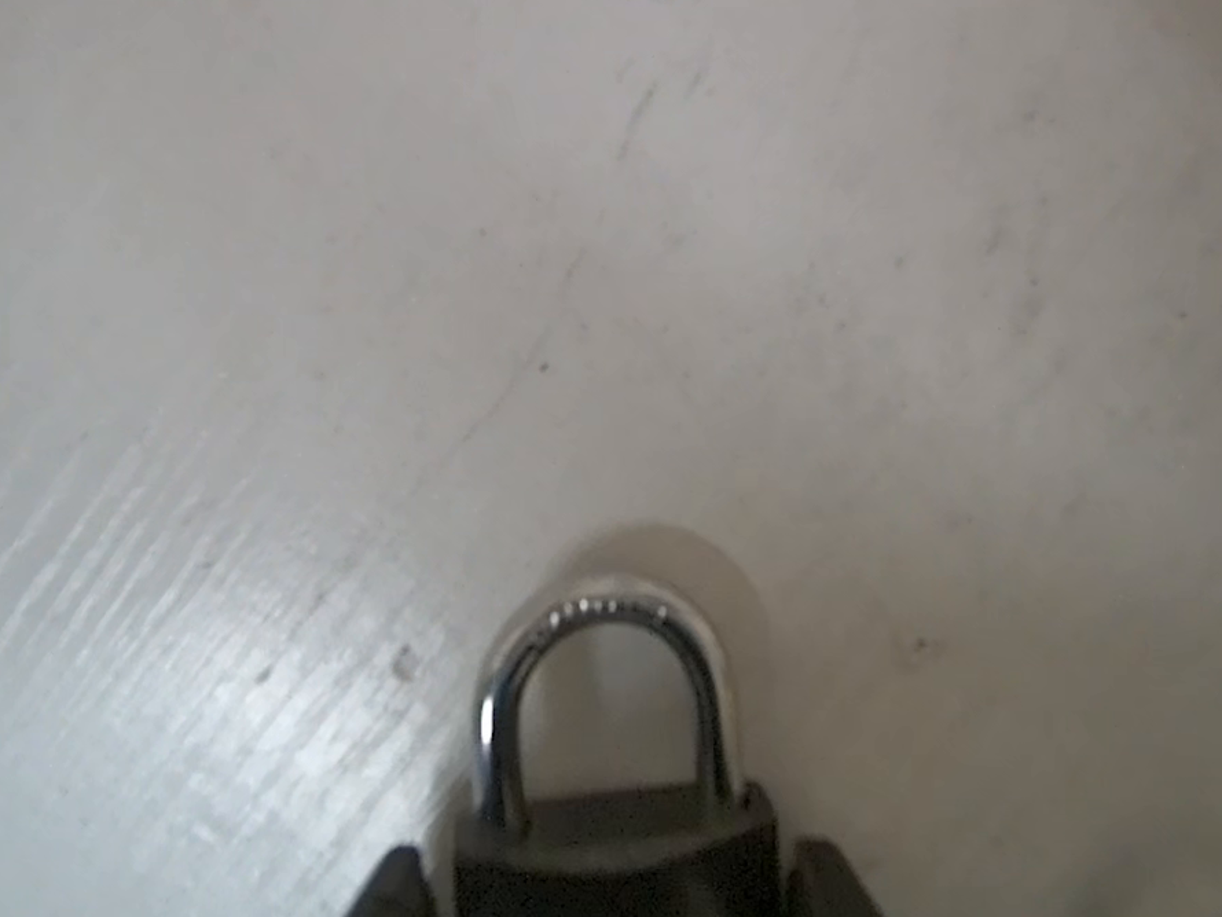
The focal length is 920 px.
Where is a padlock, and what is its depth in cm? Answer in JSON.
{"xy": [613, 892], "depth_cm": 8.8}
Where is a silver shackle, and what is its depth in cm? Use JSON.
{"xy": [613, 601], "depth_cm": 9.7}
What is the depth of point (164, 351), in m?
0.098
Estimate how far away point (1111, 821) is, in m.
0.096
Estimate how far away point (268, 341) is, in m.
0.097
